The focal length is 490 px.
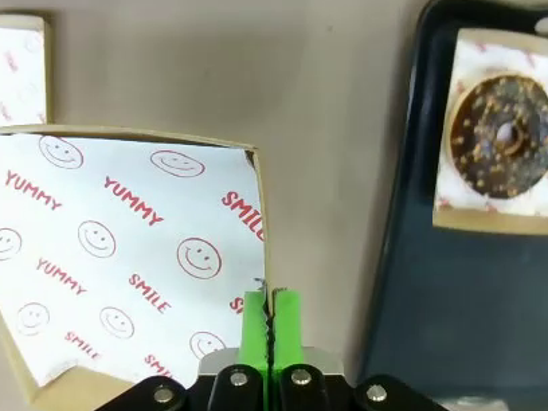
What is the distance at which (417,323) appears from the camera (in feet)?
1.380

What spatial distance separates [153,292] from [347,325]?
11.27 inches

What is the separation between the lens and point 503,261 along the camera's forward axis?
39.9cm

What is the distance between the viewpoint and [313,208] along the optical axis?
392 millimetres

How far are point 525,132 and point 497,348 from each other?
226 millimetres

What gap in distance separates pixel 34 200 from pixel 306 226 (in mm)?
260

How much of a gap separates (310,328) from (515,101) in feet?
0.849

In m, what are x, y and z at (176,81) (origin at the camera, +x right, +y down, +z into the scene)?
(-0.074, -0.094, 0.358)

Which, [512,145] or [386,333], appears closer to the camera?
[512,145]

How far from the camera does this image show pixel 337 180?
383mm

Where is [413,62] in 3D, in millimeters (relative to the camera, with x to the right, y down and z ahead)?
(98, -99, 323)

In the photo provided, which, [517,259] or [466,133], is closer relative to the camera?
[466,133]

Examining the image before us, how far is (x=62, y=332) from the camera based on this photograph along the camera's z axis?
19.4cm

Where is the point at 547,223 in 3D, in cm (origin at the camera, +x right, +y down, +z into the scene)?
(22.6, 1.6, 36.1)

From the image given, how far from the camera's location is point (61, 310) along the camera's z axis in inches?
7.43

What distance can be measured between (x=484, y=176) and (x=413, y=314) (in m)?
0.147

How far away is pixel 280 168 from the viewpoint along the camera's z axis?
14.98 inches

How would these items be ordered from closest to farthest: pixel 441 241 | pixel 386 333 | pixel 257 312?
pixel 257 312 < pixel 441 241 < pixel 386 333

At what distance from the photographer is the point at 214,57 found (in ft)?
1.153

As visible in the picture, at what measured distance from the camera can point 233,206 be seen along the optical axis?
15.2 cm

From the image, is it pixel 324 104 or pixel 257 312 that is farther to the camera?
pixel 324 104

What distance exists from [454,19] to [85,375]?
0.326 metres

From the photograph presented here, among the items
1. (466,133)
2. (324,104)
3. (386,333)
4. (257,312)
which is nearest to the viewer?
(257,312)
